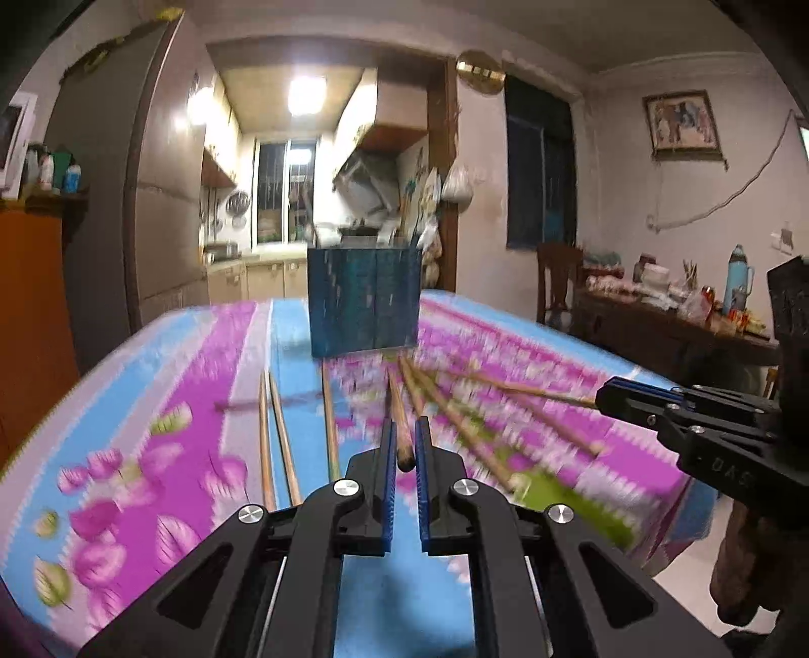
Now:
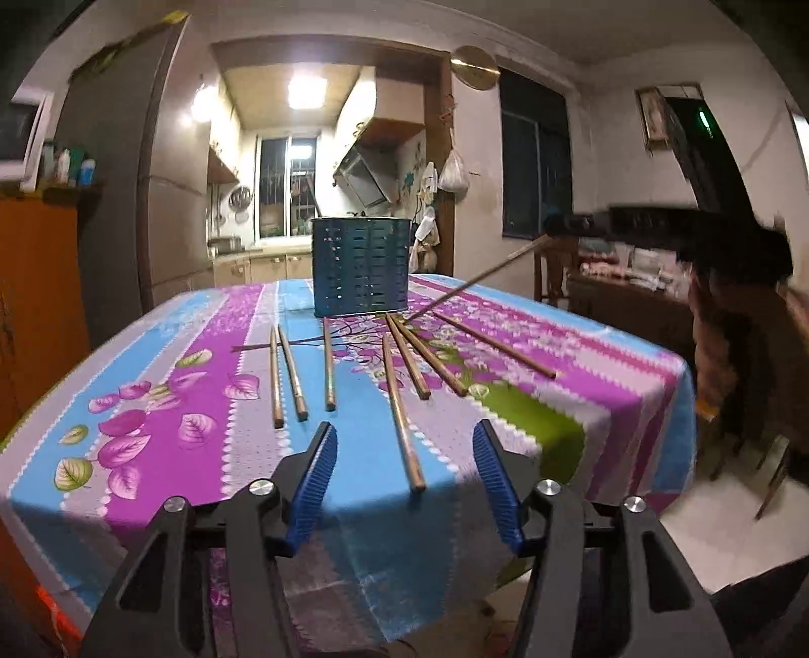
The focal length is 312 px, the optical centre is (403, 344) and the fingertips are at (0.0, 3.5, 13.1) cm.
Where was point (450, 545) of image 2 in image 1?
out of view
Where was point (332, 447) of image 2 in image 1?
out of view
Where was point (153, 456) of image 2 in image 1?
[131, 580]
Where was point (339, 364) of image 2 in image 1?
[343, 442]
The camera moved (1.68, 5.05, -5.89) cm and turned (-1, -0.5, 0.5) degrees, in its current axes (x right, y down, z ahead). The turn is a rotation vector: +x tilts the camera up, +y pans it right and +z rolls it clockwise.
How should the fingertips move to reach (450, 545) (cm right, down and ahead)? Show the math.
Same point in image 1: out of view, so can't triangulate
Depth ≈ 14.7 cm
Right of the camera ≈ 2.6 cm
Down from the camera ≈ 11.2 cm
Offset = (right, down, depth) − fingertips = (2.6, 11.2, 14.7) − (0.0, 3.5, 13.1) = (2.6, 7.7, 1.6) cm
Between the fingers? no
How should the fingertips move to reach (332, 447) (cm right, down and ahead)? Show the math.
Same point in image 1: out of view, so can't triangulate
Depth ≈ 11.3 cm
Right of the camera ≈ -2.7 cm
Down from the camera ≈ 3.9 cm
Offset = (right, down, depth) − fingertips = (-2.7, 3.9, 11.3) − (0.0, 3.5, 13.1) = (-2.7, 0.4, -1.8) cm
Between the fingers? maybe
